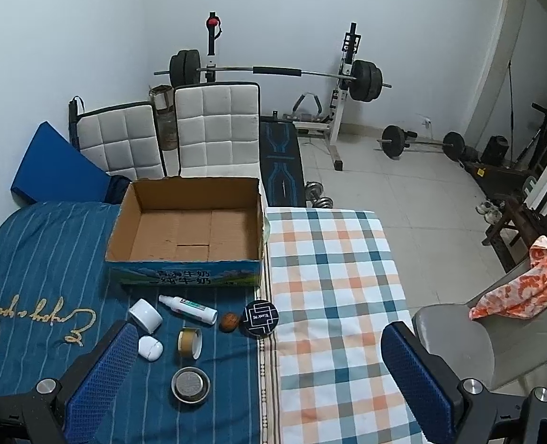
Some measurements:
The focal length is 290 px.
please estimate depth for the metal strainer cup at x=191, y=385
[m] Reply in plain English.
Answer: The metal strainer cup at x=191, y=385 sits about 0.415m away.
what depth is the black round tin at x=260, y=319 at
[m] Reply in plain English.
Answer: Roughly 0.538m from the viewpoint.
Tell me which of the grey chair at x=489, y=339 and the small white case at x=151, y=347 sits nearer to the lens. Reply in plain English.
Answer: That would be the small white case.
The plaid cloth at x=333, y=297 or the tape roll at x=189, y=342: which one is nearer the camera? Reply in plain English.
Answer: It's the tape roll.
Is the brown nut at x=229, y=323 nearer the camera than the open cardboard box at x=189, y=230, or is it the reverse? Reply in plain English.
Answer: Pretty sure it's the brown nut.
